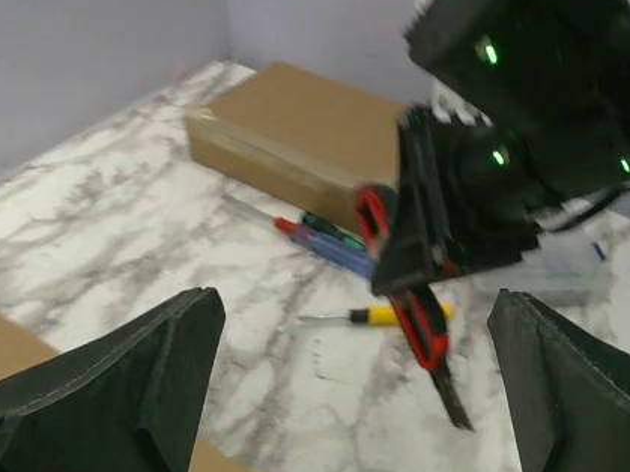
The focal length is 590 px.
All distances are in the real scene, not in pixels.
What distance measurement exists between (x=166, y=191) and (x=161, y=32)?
27.0cm

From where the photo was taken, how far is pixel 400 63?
0.801m

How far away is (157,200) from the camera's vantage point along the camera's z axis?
0.694 m

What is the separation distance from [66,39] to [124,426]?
72.8cm

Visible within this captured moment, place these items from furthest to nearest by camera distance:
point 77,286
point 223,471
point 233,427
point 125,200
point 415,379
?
1. point 125,200
2. point 77,286
3. point 415,379
4. point 233,427
5. point 223,471

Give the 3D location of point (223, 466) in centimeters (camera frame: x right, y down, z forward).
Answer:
(-4.1, 10.5, 27.5)

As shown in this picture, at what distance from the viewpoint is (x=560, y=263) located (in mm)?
567

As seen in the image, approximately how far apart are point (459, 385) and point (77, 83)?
23.14 inches

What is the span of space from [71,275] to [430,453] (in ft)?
1.261

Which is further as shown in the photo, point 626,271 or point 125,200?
point 125,200

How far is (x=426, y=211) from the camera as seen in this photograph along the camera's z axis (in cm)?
33.1

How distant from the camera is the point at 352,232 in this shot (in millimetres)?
656

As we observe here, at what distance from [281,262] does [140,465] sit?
516 mm

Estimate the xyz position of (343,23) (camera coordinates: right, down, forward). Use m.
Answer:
(0.041, -0.297, 0.819)

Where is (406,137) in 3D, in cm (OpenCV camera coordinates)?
(5.4, -5.7, 33.8)

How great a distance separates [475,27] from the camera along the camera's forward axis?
211mm

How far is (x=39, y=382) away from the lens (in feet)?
0.302

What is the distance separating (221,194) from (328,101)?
17.7cm

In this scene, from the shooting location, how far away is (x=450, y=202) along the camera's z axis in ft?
1.029

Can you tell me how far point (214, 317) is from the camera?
155 mm

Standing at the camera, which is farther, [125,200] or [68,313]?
[125,200]

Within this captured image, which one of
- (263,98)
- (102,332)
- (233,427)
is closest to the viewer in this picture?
(233,427)
